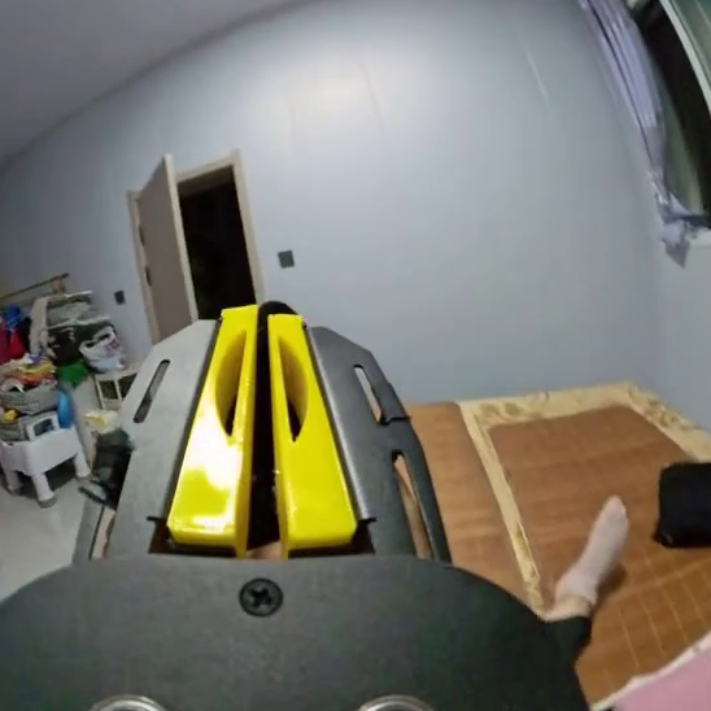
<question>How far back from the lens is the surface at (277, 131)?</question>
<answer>The camera is 2414 millimetres from the surface at (277, 131).</answer>
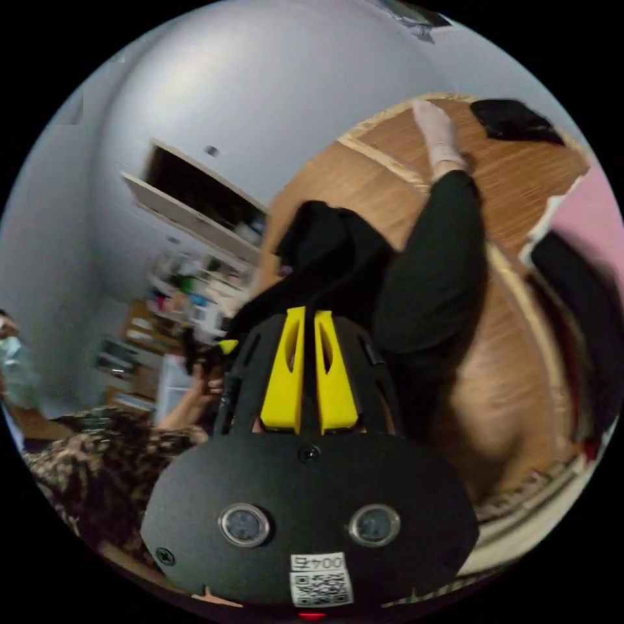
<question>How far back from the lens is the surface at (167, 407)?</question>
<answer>The camera is 1076 millimetres from the surface at (167, 407).</answer>
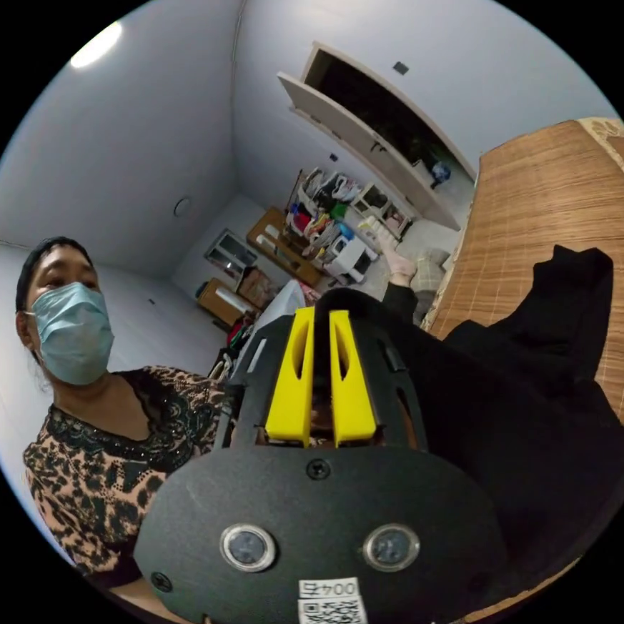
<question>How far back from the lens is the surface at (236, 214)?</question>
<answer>The camera is 5899 millimetres from the surface at (236, 214).</answer>
